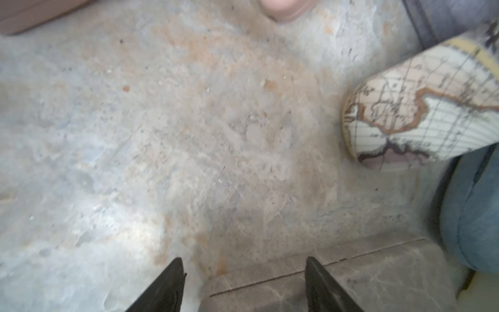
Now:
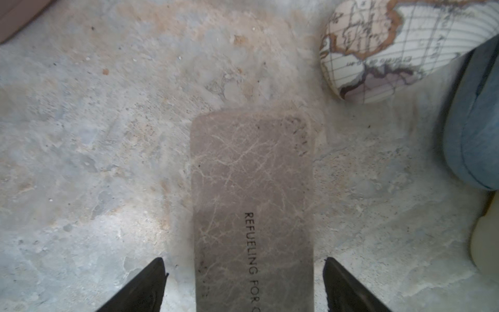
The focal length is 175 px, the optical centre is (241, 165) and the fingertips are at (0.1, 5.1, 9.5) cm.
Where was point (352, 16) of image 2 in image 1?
[382, 93]
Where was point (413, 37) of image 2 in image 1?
[435, 127]
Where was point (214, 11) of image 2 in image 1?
[250, 52]
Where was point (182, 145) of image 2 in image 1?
[194, 179]
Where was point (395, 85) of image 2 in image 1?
[411, 163]
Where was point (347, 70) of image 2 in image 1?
[370, 140]
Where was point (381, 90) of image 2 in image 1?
[398, 164]
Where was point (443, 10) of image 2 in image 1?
[464, 110]
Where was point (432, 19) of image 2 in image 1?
[454, 115]
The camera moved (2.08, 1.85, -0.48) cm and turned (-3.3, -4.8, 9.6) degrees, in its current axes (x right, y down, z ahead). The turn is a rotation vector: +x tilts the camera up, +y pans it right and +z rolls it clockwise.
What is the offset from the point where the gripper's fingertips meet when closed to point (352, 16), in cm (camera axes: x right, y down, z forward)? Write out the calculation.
Match in image 1: (382, 93)
Lens distortion: small
Without the rotation = (382, 93) rotated by (3.3, 4.8, -9.6) degrees = (396, 48)
Shift in x = 396 - 352 = 44 px
Pixels from centre = 396 - 241 = 155 px
Depth = (focal length * move right - pixels from centre * move ahead) / shift = (175 * 2.08 - 155 * (-0.48)) / 44 = (364 - (-74.4)) / 44 = 438.4 / 44 = 10.0 cm
Right of the camera ≈ 6.3 cm
Down from the camera ≈ -7.9 cm
From the fingertips = (right, down, depth) - fingertips = (6.3, -7.9, 10.0) - (0.1, 5.1, 9.5) = (6.2, -13.0, 0.5) cm
Would closing now pinch that exact spot? no
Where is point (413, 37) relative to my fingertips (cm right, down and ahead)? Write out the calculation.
Match in image 1: (435, 127)
Lens distortion: small
Without the rotation = (435, 127) rotated by (3.3, 4.8, -9.6) degrees = (464, 74)
Shift in x = 464 - 413 = 51 px
Pixels from centre = 464 - 241 = 223 px
Depth = (focal length * move right - pixels from centre * move ahead) / shift = (175 * 2.08 - 223 * (-0.48)) / 51 = (364 - (-107.04)) / 51 = 471.04 / 51 = 9.2 cm
Right of the camera ≈ 9.1 cm
Down from the camera ≈ -6.3 cm
From the fingertips = (right, down, depth) - fingertips = (9.1, -6.3, 9.2) - (0.1, 5.1, 9.5) = (9.0, -11.4, -0.3) cm
Would closing now pinch that exact spot? no
